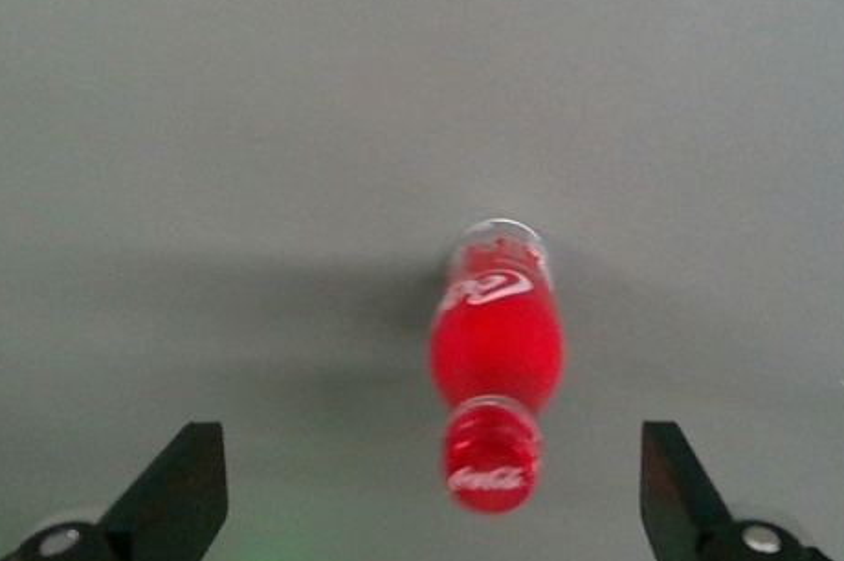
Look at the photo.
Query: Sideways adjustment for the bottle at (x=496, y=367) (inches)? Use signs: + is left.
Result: -0.7
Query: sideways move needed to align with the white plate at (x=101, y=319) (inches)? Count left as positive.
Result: Not in the image
